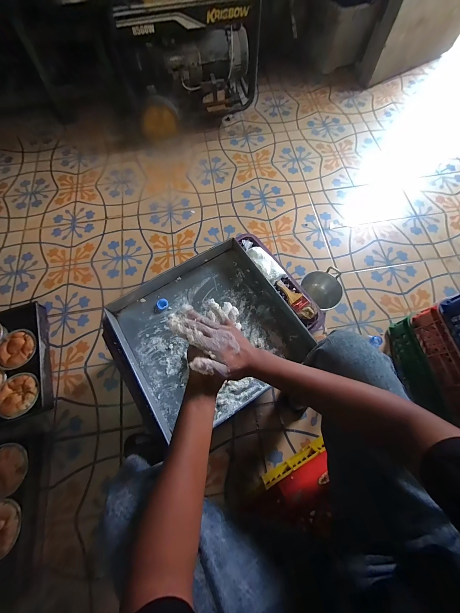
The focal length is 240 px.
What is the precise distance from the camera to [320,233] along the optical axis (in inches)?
46.81

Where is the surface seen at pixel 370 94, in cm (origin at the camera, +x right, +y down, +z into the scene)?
(99.4, -149.4, 166.4)

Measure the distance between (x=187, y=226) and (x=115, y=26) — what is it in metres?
0.894

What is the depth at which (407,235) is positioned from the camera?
1.184 meters

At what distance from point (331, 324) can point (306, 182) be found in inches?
33.05

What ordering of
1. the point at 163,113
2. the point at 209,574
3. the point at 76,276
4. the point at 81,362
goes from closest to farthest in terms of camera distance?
the point at 209,574
the point at 81,362
the point at 76,276
the point at 163,113

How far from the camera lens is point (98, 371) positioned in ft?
3.099

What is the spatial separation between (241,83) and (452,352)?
1.799 metres

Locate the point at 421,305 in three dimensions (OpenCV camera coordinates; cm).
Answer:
(84.3, -0.3, 104.1)

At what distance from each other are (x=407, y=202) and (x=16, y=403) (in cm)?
199.7

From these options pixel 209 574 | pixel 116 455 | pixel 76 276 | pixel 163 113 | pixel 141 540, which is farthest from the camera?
pixel 163 113

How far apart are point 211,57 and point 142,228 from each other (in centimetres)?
101.5

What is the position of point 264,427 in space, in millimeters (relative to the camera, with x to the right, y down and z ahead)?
(129, 454, 884)

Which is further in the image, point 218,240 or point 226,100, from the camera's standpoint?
point 226,100

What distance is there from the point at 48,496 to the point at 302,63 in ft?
9.044

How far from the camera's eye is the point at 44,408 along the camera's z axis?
34.24 inches

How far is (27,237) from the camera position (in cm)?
117.9

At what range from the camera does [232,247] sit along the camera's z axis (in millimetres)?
807

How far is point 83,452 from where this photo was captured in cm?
84.4

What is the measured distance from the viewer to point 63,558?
0.752 meters

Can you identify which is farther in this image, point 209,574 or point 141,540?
point 209,574

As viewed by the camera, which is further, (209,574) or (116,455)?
(116,455)

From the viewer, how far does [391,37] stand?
1.473m
